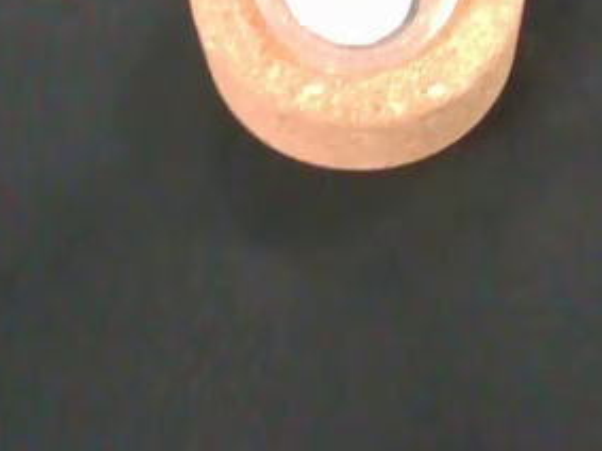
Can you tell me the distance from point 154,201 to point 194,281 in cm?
2.3

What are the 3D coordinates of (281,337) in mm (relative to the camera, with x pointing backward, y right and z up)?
(-303, -4, -26)

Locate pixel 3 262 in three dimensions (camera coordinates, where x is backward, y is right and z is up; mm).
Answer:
(-312, -69, -8)

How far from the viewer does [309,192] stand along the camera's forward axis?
314 mm

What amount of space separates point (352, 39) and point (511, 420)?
9.3 centimetres

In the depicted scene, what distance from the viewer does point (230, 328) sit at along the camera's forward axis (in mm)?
304

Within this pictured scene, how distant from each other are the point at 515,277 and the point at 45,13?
136 millimetres

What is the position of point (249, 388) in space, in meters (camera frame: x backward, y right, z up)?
(-0.299, -0.011, -0.037)

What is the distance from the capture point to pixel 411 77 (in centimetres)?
29.2

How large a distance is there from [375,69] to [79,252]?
0.270ft

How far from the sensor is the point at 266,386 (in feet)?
0.981

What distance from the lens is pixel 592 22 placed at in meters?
0.326

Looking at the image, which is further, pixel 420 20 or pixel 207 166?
pixel 207 166

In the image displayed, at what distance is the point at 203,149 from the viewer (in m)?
0.319

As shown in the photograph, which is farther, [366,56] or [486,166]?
[486,166]

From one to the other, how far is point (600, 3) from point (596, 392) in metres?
0.101

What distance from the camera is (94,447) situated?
11.68 inches

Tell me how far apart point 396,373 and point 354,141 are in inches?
2.12

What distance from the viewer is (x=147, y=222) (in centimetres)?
31.4

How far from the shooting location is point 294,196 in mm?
314
